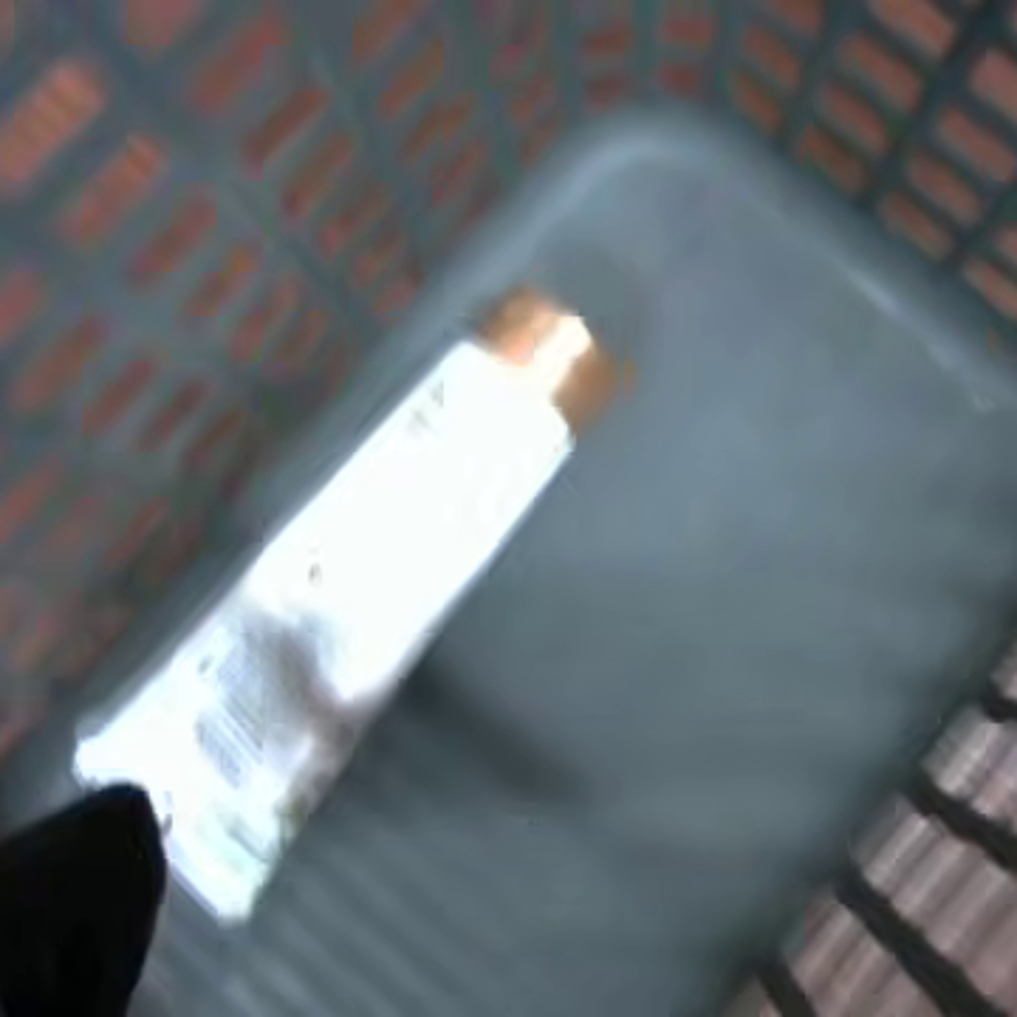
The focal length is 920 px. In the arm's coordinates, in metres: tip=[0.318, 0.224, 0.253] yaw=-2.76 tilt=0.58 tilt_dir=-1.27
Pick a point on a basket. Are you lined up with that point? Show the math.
Basket: at (100, 216)
Where the gripper would land: (588, 691)
Error right in the image ≈ -0.106 m
Error up in the image ≈ 0.105 m
Image right, in the arm's axes = (cos(yaw), sin(yaw)) = (cos(-2.76), sin(-2.76)) = (-0.928, -0.372)
Image up, in the arm's axes = (-sin(yaw), cos(yaw)) = (0.372, -0.928)
Move = error right × image right + error up × image up = -0.106 × (-0.928, -0.372) + 0.105 × (0.372, -0.928) = (0.137, -0.058) m
Goal = tip + move = (0.318, 0.224) + (0.137, -0.058) = (0.455, 0.166) m
Distance to move = √(0.137² + (-0.058)²) = 0.149 m
Lined up (within 0.02 m)? 0.149 ≥ 0.02, so no
